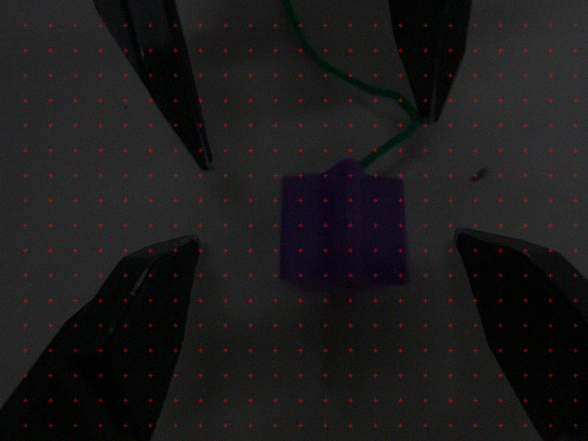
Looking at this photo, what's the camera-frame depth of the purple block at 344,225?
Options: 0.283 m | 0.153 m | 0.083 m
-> 0.083 m
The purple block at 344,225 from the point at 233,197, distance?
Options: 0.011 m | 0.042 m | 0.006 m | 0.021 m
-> 0.042 m
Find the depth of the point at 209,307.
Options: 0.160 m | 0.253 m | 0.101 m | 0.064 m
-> 0.101 m
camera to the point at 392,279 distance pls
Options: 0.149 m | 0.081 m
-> 0.081 m
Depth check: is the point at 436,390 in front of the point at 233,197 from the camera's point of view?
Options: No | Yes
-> Yes
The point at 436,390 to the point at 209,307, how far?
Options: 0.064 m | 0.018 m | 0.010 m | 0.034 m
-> 0.064 m
